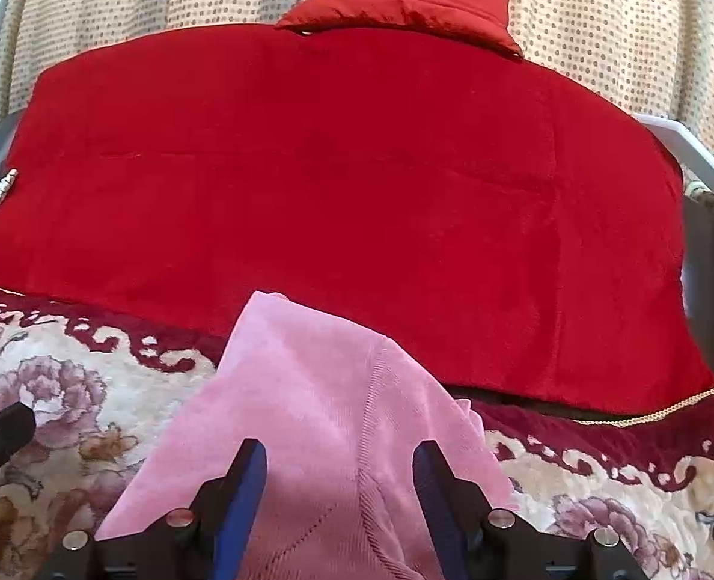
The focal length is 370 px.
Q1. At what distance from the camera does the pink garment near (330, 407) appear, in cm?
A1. approx. 19.6 cm

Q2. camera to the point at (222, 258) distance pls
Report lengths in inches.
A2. approx. 17.1 in

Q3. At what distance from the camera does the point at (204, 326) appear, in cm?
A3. approx. 41.3 cm

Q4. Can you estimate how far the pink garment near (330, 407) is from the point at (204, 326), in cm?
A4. approx. 27.6 cm

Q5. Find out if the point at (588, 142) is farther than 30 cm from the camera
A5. yes

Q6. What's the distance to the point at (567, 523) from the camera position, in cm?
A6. approx. 22.2 cm

